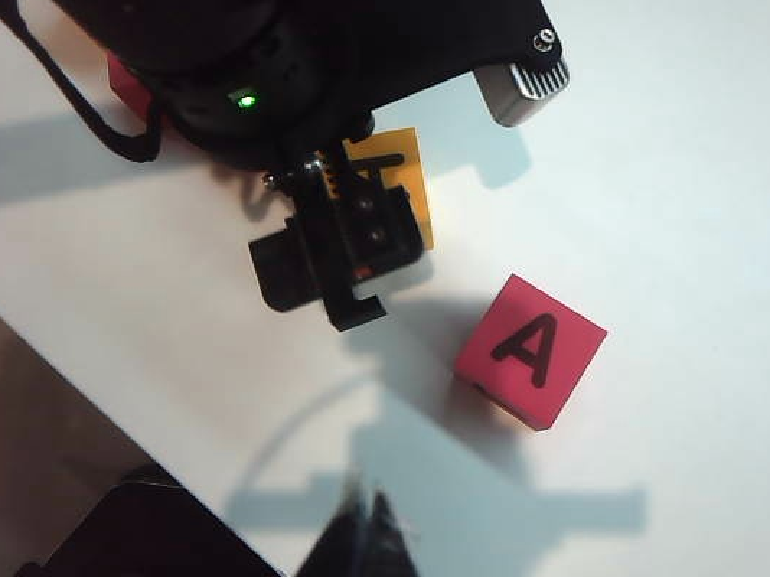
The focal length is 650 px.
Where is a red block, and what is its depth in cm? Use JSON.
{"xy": [531, 346], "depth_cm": 29.3}
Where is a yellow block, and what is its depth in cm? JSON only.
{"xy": [387, 149], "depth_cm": 32.1}
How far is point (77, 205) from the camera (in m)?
0.376
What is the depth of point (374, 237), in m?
0.215
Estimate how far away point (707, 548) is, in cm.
31.2
